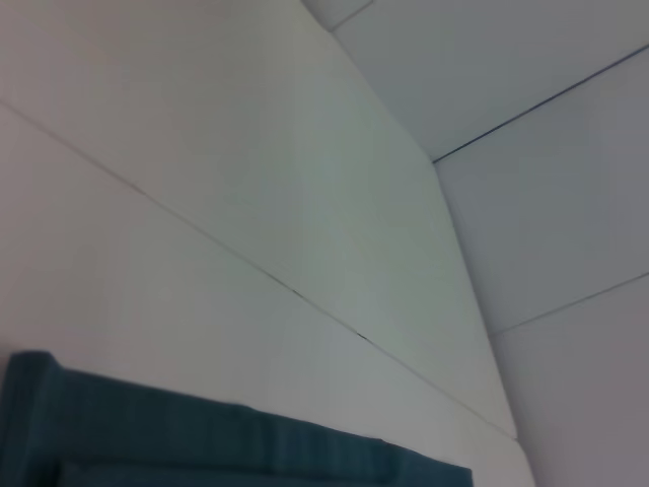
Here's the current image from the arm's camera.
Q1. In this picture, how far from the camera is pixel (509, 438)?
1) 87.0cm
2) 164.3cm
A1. 1) 87.0cm

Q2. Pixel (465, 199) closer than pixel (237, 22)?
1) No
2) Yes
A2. 1) No

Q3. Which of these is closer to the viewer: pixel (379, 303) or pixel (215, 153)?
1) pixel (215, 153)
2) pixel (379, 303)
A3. 1) pixel (215, 153)

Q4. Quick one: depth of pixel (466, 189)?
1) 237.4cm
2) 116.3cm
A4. 2) 116.3cm

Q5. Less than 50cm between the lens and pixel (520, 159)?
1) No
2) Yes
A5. 1) No

